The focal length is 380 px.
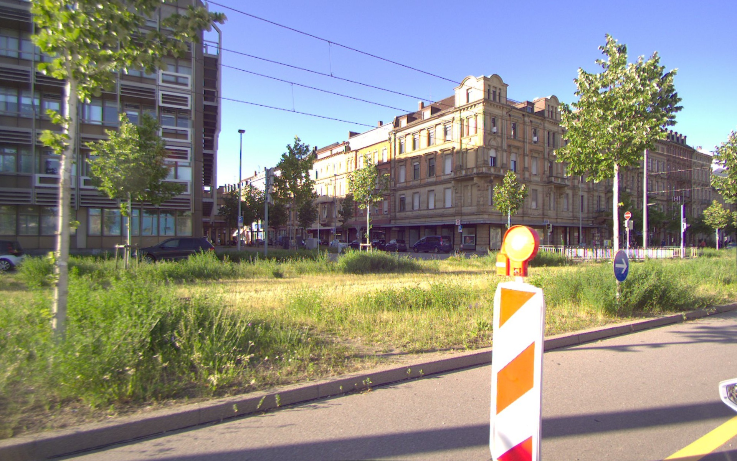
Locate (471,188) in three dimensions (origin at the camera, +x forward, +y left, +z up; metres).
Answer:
(43.35, -11.49, 4.88)

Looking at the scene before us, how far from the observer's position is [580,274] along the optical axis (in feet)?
24.5

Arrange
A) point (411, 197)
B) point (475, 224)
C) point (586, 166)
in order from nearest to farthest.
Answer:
point (586, 166), point (475, 224), point (411, 197)

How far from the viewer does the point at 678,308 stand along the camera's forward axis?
7.02 metres

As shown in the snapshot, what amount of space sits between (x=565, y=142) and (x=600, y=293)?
434 centimetres

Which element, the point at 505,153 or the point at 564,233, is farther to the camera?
the point at 564,233

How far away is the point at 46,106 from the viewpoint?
3.69 metres

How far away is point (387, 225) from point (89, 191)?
3548cm

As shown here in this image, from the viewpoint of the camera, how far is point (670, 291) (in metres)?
7.40

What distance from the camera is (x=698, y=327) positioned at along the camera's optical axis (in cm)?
620

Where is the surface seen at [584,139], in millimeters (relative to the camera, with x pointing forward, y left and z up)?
(8404, -4738, 2003)

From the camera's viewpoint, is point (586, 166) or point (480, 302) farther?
point (586, 166)

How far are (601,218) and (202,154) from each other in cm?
5394

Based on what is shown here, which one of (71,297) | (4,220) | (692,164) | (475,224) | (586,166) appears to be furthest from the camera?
(692,164)

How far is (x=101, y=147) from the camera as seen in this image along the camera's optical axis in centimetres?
1337

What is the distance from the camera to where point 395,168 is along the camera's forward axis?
177 feet

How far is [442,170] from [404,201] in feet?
25.6

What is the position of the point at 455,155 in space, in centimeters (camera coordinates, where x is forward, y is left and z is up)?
(4478, -995, 882)

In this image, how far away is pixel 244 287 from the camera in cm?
993

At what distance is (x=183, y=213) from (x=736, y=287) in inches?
1502

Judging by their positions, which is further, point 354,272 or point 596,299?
point 354,272

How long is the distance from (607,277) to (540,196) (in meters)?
44.7

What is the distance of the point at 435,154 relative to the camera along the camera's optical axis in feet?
156
